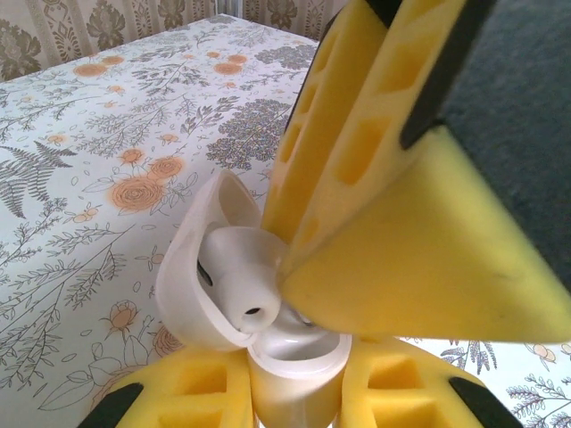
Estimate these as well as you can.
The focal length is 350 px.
Of the spot at pixel column 415, row 381 and the spot at pixel column 401, row 328, the more distant from the viewpoint is the spot at pixel column 415, row 381.
The spot at pixel column 211, row 307 sits 6.3 cm from the camera.
Looking at the spot at pixel column 65, row 286 and the spot at pixel column 279, row 305, the camera sits closer to the spot at pixel column 279, row 305.
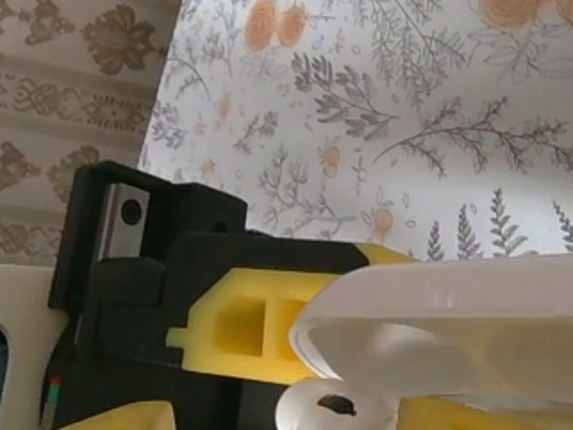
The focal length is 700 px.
Of the spot at pixel column 204, row 375 and the spot at pixel column 568, row 136, the more distant from the viewpoint is the spot at pixel column 568, row 136.
The spot at pixel column 498, row 45 sits 30.8 cm from the camera.
Looking at the spot at pixel column 256, row 245 and the spot at pixel column 402, row 24, the camera sits closer to the spot at pixel column 256, row 245.
